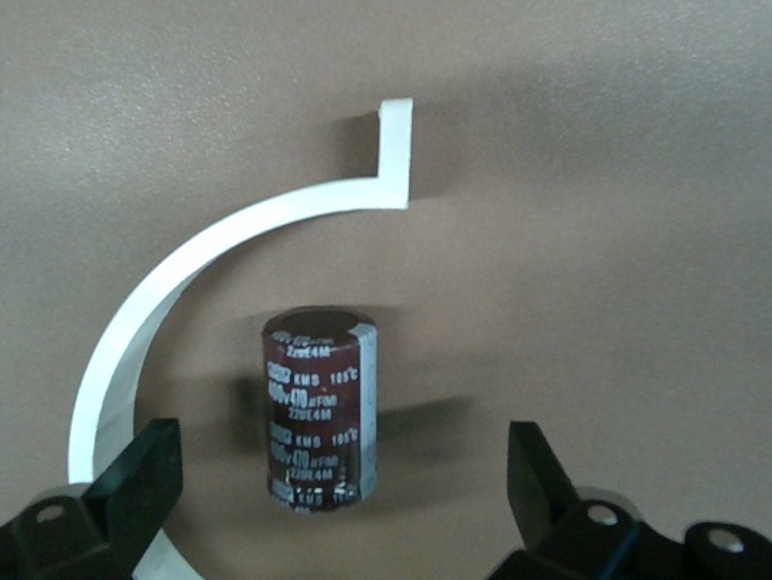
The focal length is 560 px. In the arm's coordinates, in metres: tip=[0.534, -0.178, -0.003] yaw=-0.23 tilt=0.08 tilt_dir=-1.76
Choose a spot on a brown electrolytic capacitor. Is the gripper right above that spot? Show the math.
Brown electrolytic capacitor: at (323, 408)
Spot straight below the gripper: (344, 452)
Offset right in the picture ≈ -0.003 m
Offset up in the picture ≈ 0.026 m
Picture right, in the arm's axes = (cos(yaw), sin(yaw)) = (cos(-0.23), sin(-0.23)) = (0.974, -0.228)
Picture up, in the arm's axes = (-sin(yaw), cos(yaw)) = (0.228, 0.974)
Move = offset right × picture right + offset up × picture up = -0.003 × (0.974, -0.228) + 0.026 × (0.228, 0.974) = (0.003, 0.026) m
New position = tip + move = (0.534, -0.178) + (0.003, 0.026) = (0.537, -0.152) m
Distance to move = √(0.003² + 0.026²) = 0.026 m
Lined up (within 0.02 m)? 0.026 ≥ 0.02, so no
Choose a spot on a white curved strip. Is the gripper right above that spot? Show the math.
White curved strip: at (168, 299)
Spot straight below the gripper: (344, 452)
Offset right in the picture ≈ -0.042 m
Offset up in the picture ≈ 0.052 m
Picture right, in the arm's axes = (cos(yaw), sin(yaw)) = (cos(-0.23), sin(-0.23)) = (0.974, -0.228)
Picture up, in the arm's axes = (-sin(yaw), cos(yaw)) = (0.228, 0.974)
Move = offset right × picture right + offset up × picture up = -0.042 × (0.974, -0.228) + 0.052 × (0.228, 0.974) = (-0.029, 0.060) m
New position = tip + move = (0.534, -0.178) + (-0.029, 0.060) = (0.505, -0.118) m
Distance to move = √((-0.029)² + 0.060²) = 0.067 m
Lined up (within 0.02 m)? 0.067 ≥ 0.02, so no
